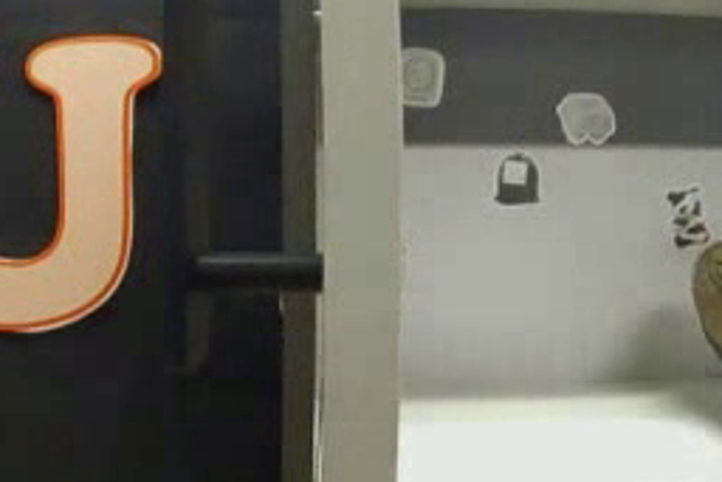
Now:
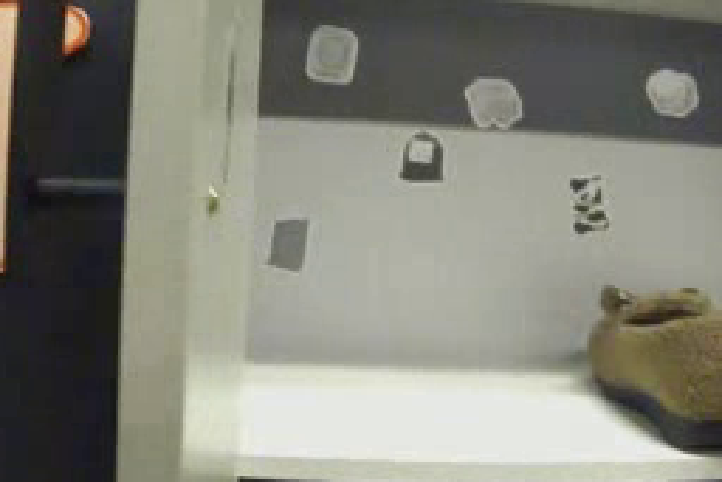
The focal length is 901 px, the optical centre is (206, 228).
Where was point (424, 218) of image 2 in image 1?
[522, 241]
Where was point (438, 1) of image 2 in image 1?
[521, 15]
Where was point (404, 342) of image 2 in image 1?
[509, 369]
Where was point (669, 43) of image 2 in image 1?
out of view
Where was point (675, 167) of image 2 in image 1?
out of view
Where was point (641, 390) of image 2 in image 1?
out of view
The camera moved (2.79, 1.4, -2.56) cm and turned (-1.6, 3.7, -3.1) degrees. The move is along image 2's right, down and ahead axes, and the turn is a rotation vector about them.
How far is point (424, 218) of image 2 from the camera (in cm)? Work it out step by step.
Match in image 1: (522, 241)
Lens distortion: too large to triangulate
Depth by eye ≈ 74.0 cm
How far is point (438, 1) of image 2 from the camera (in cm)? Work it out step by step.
Match in image 1: (521, 15)
Lens distortion: too large to triangulate
Depth by eye ≈ 71.7 cm
